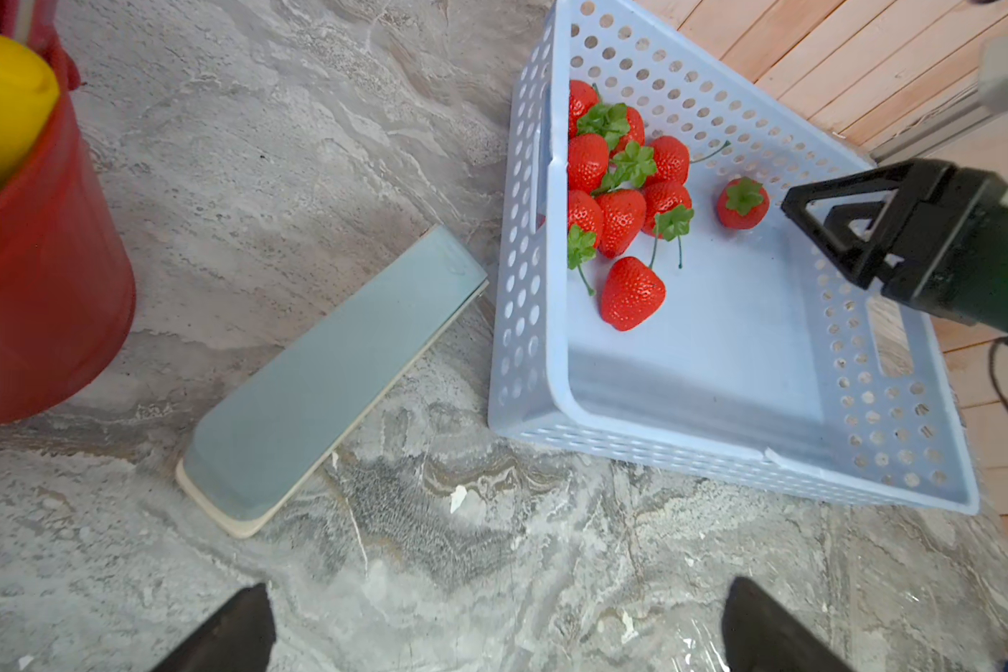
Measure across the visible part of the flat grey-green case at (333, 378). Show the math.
Real size: about 3.3 cm
Endpoints: (295, 341), (367, 411)
Size in pixels = sqrt((367 - 295)^2 + (411 - 341)^2) = 100 px
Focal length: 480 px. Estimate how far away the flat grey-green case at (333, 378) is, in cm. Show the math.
Distance = focal length * real size / size in pixels = 480 * 3.3 / 100 = 15.8 cm
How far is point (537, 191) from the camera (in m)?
0.25
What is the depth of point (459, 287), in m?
0.21
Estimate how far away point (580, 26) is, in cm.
29.9
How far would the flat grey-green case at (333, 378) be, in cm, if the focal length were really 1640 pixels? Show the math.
Distance = focal length * real size / size in pixels = 1640 * 3.3 / 100 = 54.1 cm
